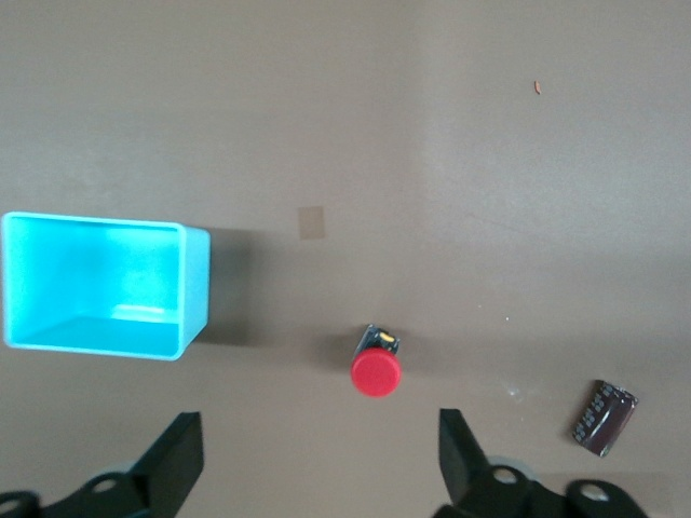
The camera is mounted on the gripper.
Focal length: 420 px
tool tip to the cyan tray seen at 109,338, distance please I'd put it at 28 cm.
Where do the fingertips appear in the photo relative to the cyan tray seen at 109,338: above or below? In the photo, the fingertips are below the cyan tray seen at 109,338.
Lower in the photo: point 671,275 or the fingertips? The fingertips are lower in the photo.
